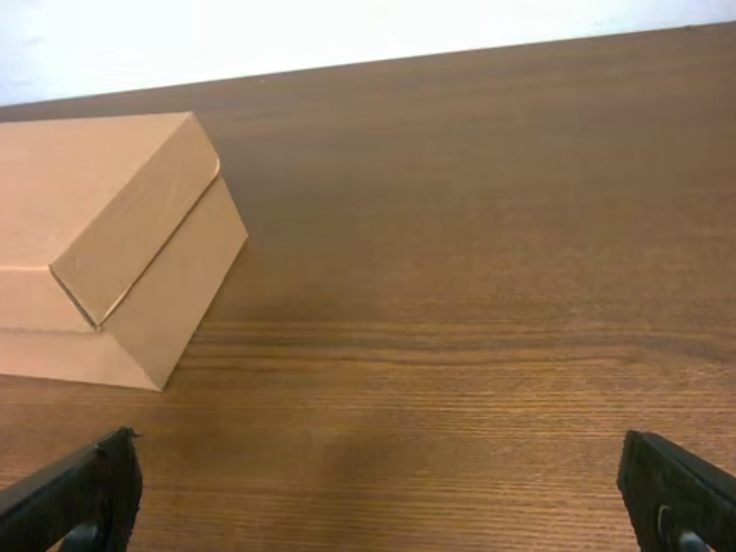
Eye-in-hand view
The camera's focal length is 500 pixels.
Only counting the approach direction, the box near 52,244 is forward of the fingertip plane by 131 mm.
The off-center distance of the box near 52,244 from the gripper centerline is 148 mm left.
